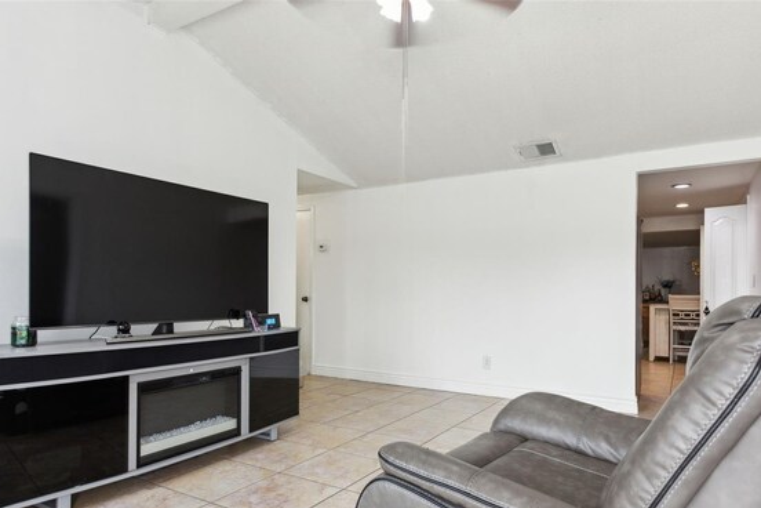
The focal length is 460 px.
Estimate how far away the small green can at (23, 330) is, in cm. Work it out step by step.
Opposite edges: (23, 317), (23, 347)
True size ≈ 14.2 cm
Apparent size = 347 - 317 = 30 px
Depth = focal length · true size / apparent size = 460 · 14.2 / 30 = 217.7 cm
